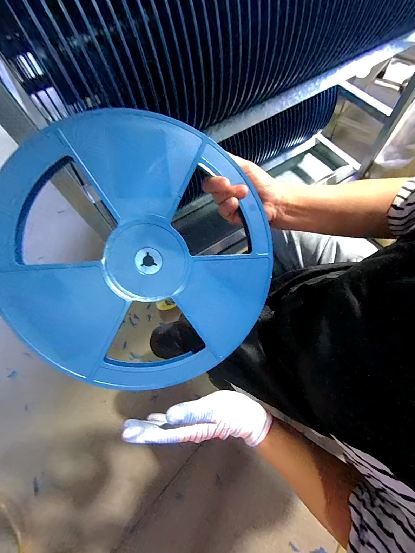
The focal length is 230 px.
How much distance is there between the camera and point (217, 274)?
311 mm

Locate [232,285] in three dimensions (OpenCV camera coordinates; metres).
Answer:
(0.035, 0.014, 0.315)

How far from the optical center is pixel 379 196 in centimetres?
31.7

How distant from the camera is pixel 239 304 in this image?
1.035 feet

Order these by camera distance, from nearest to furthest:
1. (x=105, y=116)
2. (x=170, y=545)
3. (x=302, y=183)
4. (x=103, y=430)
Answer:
(x=105, y=116) → (x=170, y=545) → (x=103, y=430) → (x=302, y=183)

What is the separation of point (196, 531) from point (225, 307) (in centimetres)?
81.7

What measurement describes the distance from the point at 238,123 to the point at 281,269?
1.175 feet

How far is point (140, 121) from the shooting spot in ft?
0.92

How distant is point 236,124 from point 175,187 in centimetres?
33.7

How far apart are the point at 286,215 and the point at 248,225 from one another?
0.211ft

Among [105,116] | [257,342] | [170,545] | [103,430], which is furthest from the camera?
[103,430]

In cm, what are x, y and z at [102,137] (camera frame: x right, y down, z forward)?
(-11.3, -15.1, 27.5)

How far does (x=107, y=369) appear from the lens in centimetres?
29.0

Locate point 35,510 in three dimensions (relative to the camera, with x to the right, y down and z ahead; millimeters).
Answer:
(-554, 763, 727)

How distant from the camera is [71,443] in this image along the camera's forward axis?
2.672 feet

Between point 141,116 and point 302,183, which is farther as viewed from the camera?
point 302,183

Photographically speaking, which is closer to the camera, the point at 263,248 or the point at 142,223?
the point at 142,223

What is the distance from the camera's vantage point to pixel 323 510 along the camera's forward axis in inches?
10.09

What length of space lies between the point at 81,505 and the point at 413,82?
5.500 feet

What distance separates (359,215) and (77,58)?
0.41m

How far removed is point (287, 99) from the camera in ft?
1.80

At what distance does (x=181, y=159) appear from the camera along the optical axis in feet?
0.97

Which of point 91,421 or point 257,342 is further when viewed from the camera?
point 91,421
